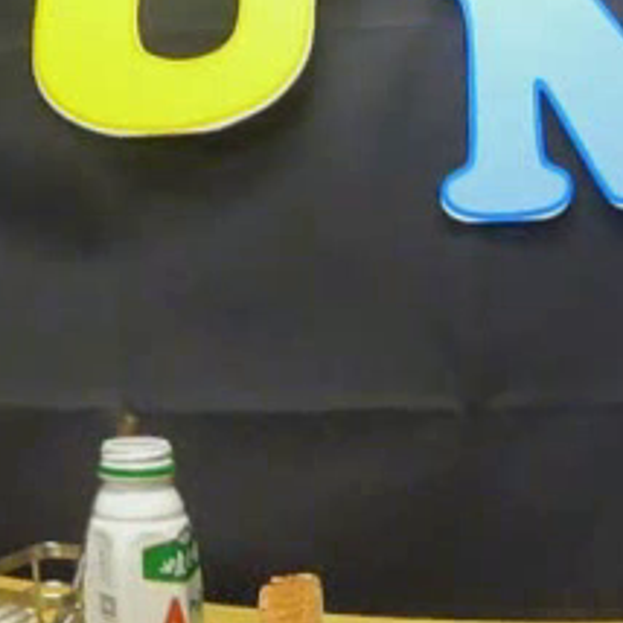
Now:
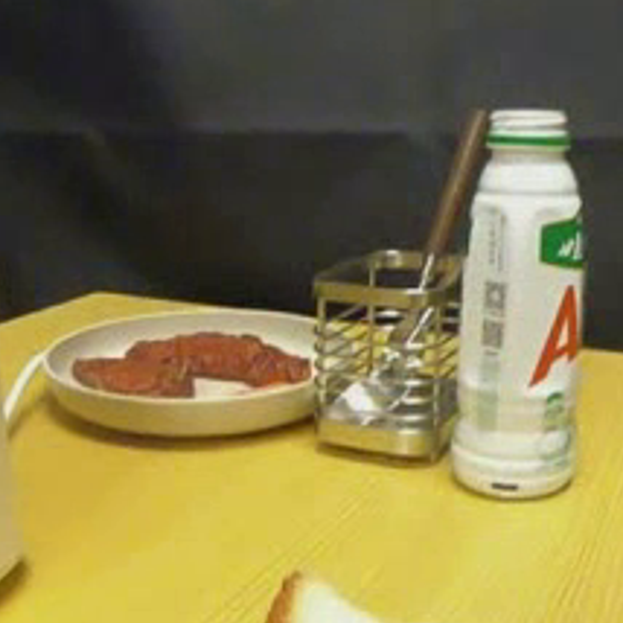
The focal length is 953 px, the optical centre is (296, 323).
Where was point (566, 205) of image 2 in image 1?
[168, 527]
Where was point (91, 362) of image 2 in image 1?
out of view
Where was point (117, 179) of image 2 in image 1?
out of view
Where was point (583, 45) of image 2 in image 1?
[270, 316]
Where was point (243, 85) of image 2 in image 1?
out of view
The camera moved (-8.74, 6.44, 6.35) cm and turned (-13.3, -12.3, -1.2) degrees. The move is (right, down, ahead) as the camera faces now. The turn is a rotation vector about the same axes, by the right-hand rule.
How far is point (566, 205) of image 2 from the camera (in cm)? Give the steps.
Same point in image 1: (168, 527)
Lens distortion: too large to triangulate
Depth by eye ≈ 42.3 cm
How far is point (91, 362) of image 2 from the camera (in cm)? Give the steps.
Same point in image 1: out of view, so can't triangulate
Depth by eye ≈ 62.2 cm
